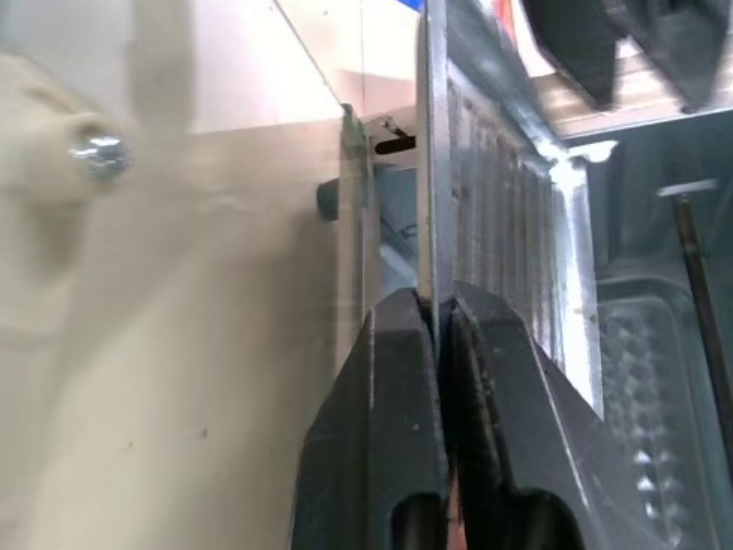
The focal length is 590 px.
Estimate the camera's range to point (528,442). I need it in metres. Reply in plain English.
From where the picture was taken, point (528,442) is about 0.060 metres away.

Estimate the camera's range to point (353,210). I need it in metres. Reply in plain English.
From where the picture was taken, point (353,210) is about 0.224 metres away.

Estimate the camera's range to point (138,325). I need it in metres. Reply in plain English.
From where the picture was taken, point (138,325) is about 0.173 metres away.

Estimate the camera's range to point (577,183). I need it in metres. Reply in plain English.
From where the picture was taken, point (577,183) is about 0.210 metres away.

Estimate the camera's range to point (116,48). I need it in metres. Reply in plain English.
From where the picture was taken, point (116,48) is about 0.181 metres away.

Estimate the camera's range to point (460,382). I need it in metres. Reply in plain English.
From where the picture was taken, point (460,382) is about 0.072 metres away.

